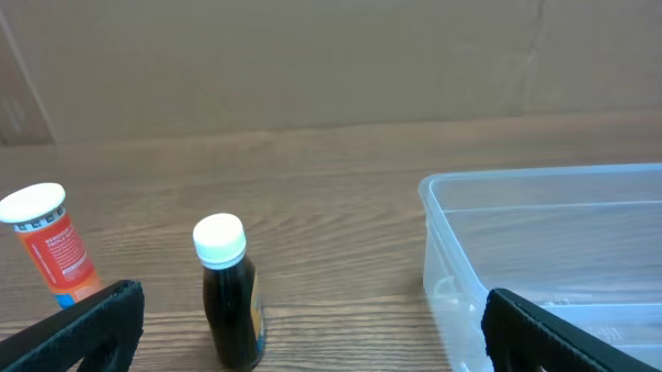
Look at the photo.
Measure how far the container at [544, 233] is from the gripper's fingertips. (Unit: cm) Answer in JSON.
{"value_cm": 27.7}
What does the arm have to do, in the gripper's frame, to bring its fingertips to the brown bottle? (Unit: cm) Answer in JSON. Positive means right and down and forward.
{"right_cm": -4.9, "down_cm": 9.1, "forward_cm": 8.8}
